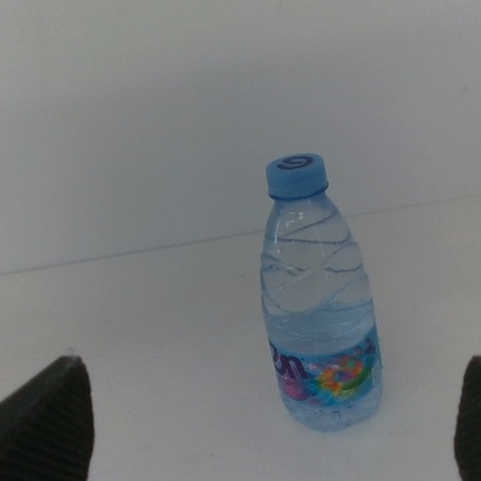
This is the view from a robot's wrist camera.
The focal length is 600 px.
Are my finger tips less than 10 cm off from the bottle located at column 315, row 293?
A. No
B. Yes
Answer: A
